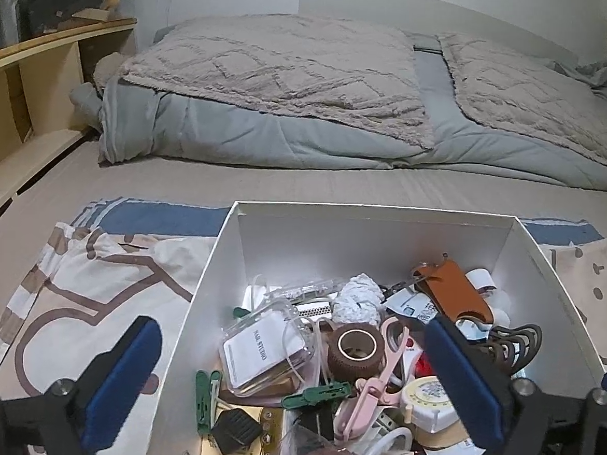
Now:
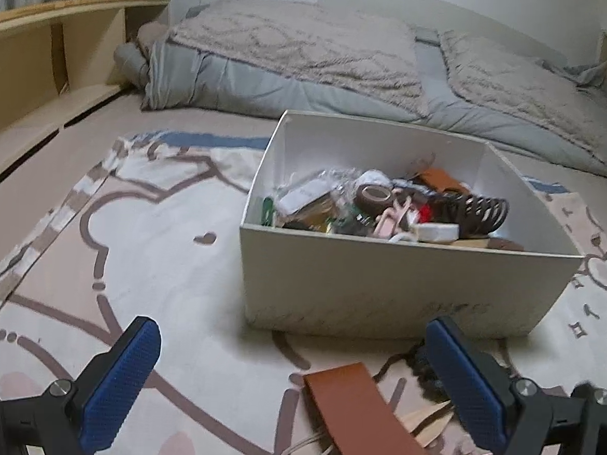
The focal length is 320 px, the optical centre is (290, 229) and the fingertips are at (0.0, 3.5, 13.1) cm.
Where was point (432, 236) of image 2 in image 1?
[428, 425]
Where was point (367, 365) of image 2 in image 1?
out of view
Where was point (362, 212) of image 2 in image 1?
[336, 376]
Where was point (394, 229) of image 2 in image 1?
[377, 407]
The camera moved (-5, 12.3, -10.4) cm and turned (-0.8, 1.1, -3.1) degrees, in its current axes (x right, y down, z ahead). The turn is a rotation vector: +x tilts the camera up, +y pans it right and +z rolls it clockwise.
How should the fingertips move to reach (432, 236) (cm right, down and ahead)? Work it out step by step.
Same point in image 1: (428, 425)
Lens distortion: too large to triangulate
Depth by eye ≈ 27.1 cm
Right of the camera ≈ 13.0 cm
Down from the camera ≈ 0.6 cm
From the fingertips = (right, down, depth) - fingertips = (13.0, 0.6, 27.1) - (0.0, 3.5, 13.1) = (13.0, -2.9, 14.0) cm
Between the fingers? no
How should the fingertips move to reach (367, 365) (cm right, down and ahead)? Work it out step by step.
Same point in image 1: out of view, so can't triangulate
Depth by eye ≈ 24.0 cm
Right of the camera ≈ 6.4 cm
Down from the camera ≈ 11.1 cm
From the fingertips = (right, down, depth) - fingertips = (6.4, 11.1, 24.0) - (0.0, 3.5, 13.1) = (6.4, 7.6, 10.9) cm
Between the fingers? no
